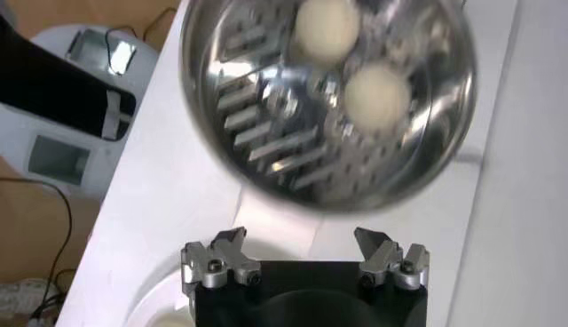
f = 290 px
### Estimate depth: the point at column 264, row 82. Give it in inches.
Maybe 13.8 in.

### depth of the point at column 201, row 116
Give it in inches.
Depth: 10.6 in.

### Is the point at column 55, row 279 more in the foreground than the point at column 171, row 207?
no

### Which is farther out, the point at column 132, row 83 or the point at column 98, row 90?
It's the point at column 132, row 83.

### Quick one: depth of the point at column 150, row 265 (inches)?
Approximately 17.7 in.

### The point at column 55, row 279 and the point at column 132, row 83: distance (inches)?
roughly 31.0 in

